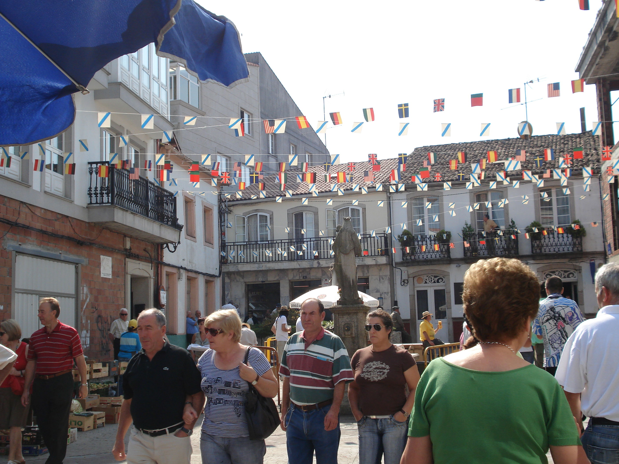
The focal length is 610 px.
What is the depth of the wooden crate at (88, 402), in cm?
1011.7
